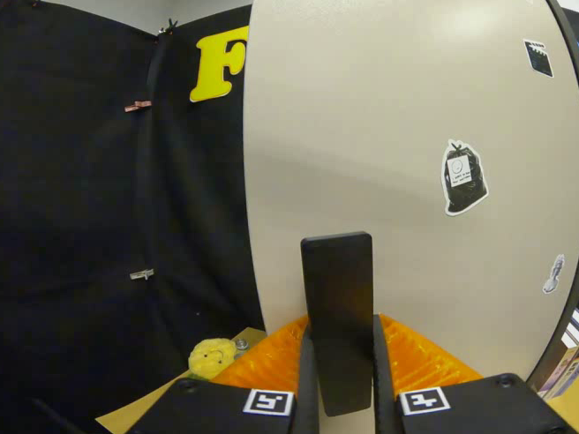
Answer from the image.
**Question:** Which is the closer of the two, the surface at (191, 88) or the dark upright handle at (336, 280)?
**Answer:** The dark upright handle at (336, 280).

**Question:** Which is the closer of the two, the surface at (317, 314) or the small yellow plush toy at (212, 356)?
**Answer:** The surface at (317, 314).

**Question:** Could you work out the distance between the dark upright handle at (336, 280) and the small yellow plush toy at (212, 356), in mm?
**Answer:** 640 mm.

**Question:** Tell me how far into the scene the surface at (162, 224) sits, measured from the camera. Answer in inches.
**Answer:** 36.3 in.

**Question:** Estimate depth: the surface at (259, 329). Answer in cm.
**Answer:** 91.5 cm.

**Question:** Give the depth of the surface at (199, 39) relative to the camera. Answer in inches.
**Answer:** 31.8 in.

